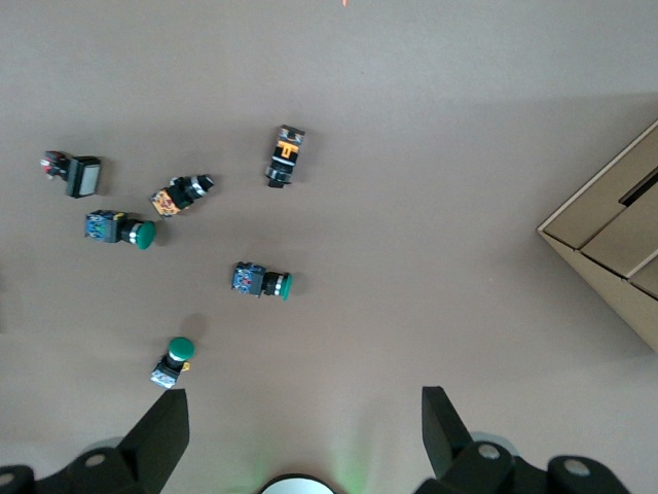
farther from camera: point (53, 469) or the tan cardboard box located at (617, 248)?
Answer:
point (53, 469)
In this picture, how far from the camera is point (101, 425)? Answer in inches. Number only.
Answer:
26.0
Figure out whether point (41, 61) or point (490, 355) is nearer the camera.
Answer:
point (41, 61)
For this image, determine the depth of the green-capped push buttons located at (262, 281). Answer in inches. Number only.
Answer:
21.6
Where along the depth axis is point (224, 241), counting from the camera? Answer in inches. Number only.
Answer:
21.6
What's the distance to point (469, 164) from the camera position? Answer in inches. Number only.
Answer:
20.4
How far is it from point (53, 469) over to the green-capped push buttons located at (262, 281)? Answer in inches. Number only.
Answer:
21.3
